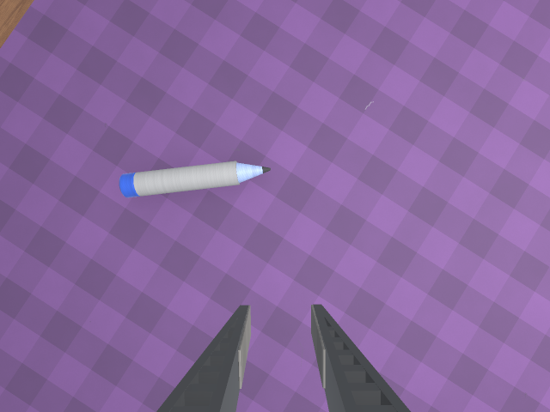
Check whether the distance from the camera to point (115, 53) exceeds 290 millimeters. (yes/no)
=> No.
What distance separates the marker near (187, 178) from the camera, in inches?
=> 7.8 inches.
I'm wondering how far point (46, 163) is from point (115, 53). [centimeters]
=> 9.4 centimeters.
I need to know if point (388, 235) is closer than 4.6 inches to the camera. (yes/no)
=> No.
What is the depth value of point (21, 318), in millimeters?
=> 211 millimeters.
